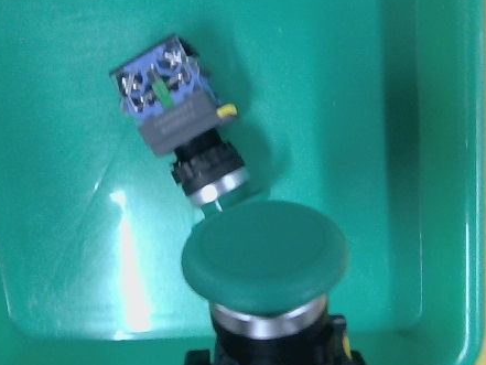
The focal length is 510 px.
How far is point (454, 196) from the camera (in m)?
0.215
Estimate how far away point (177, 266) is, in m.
0.256
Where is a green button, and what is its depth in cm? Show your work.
Position in the image: (260, 257)
Opposite edges: (182, 258), (347, 258)
Size in pixels = 347 - 182 = 165 px
Real size ~ 4.4 cm
Distance from the camera = focal length * real size / size in pixels = 510 * 4.4 / 165 = 13.6 cm
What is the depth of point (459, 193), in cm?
21.2
